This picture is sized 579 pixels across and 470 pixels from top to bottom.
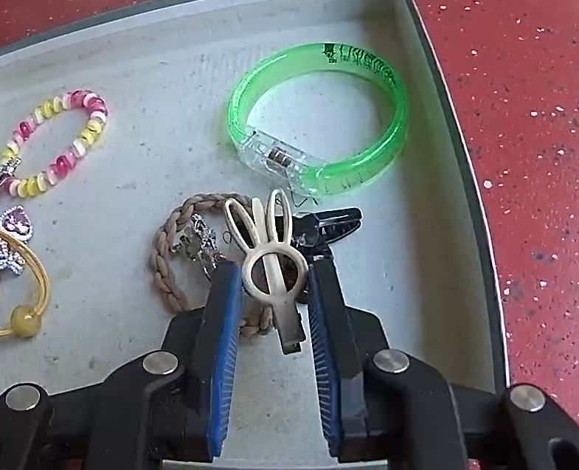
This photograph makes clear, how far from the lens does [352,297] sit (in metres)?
0.156

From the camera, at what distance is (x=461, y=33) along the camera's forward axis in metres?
0.205

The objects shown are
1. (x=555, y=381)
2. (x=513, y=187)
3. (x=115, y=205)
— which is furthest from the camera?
(x=115, y=205)

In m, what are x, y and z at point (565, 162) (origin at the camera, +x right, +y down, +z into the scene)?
(0.116, -0.026, 0.164)

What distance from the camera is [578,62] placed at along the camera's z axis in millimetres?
183

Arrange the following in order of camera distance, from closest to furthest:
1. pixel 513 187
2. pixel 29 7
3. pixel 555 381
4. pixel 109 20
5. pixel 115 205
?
1. pixel 555 381
2. pixel 513 187
3. pixel 115 205
4. pixel 109 20
5. pixel 29 7

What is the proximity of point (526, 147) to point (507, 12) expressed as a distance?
3.63 inches

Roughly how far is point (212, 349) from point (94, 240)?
0.407 feet

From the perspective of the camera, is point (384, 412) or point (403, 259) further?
point (403, 259)

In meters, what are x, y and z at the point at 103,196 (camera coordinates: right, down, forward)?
(-0.085, -0.016, 0.195)

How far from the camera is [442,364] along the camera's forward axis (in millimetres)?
139

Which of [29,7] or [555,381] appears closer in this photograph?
[555,381]

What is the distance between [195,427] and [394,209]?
118 mm

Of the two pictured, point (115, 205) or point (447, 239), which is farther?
point (115, 205)

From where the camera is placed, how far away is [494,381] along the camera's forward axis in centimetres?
10.9

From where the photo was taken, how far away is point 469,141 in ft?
0.583

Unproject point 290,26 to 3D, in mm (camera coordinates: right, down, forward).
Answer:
(1, -108, 219)

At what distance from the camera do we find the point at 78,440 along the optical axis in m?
0.067

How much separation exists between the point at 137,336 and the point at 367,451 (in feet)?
0.382

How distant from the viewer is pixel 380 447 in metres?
0.071

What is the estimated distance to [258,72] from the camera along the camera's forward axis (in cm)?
19.1

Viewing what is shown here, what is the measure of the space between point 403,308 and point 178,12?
0.183 m

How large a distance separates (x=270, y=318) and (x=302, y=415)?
3.5 cm
